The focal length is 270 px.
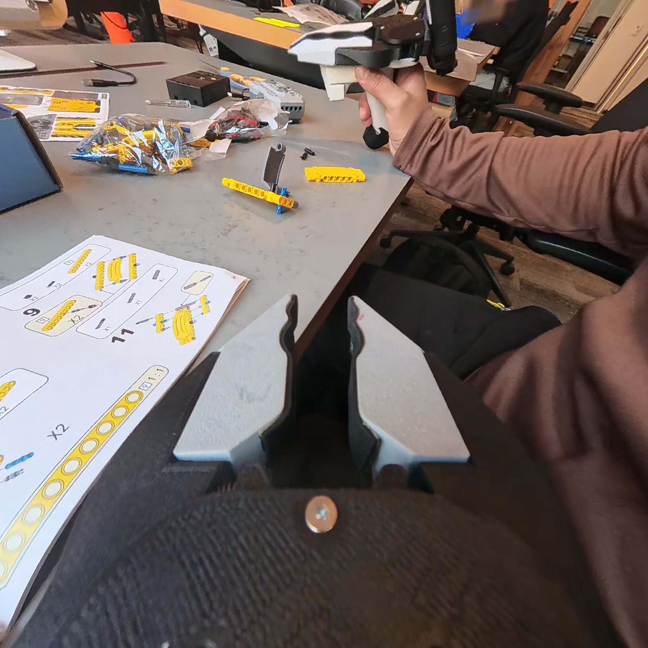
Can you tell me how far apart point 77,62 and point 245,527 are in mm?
792

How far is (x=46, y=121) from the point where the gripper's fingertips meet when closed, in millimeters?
437

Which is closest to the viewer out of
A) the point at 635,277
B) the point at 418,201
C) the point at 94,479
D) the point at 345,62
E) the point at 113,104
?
the point at 94,479

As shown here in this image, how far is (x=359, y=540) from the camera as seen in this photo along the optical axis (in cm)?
4.6

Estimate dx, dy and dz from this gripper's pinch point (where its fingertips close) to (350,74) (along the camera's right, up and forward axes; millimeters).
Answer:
(33, 291, 182)

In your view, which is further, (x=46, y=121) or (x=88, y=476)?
(x=46, y=121)

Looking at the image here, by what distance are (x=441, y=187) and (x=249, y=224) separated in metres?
0.291

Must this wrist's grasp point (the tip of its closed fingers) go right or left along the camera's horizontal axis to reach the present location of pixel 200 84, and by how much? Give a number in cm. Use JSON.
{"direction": "left", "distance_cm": 19.3}

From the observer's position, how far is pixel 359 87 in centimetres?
64.3

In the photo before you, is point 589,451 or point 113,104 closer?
point 589,451

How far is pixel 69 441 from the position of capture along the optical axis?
114 millimetres

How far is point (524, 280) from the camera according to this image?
57.43 inches

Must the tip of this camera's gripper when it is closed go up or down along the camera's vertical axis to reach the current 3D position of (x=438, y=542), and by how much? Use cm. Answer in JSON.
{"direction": "down", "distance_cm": 5.2}

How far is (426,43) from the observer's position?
302mm

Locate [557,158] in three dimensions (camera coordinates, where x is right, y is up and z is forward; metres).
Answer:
(0.273, 0.193, 0.317)

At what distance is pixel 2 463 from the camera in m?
0.105

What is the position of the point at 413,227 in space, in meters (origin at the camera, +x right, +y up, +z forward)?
(0.516, 0.555, 1.572)

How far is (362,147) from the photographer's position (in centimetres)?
42.6

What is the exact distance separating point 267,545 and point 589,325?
245mm

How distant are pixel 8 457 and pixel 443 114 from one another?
79.1 centimetres

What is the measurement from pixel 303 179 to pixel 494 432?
33.4 cm

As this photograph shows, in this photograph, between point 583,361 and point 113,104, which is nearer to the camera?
point 583,361

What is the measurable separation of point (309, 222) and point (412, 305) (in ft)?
0.530

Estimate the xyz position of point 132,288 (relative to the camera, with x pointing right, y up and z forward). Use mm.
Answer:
(-129, 24, 183)

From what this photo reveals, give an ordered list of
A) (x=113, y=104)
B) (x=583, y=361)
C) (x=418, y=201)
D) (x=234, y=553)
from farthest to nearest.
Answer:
(x=418, y=201) > (x=113, y=104) > (x=583, y=361) > (x=234, y=553)

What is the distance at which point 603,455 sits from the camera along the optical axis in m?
0.144

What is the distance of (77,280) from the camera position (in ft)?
0.590
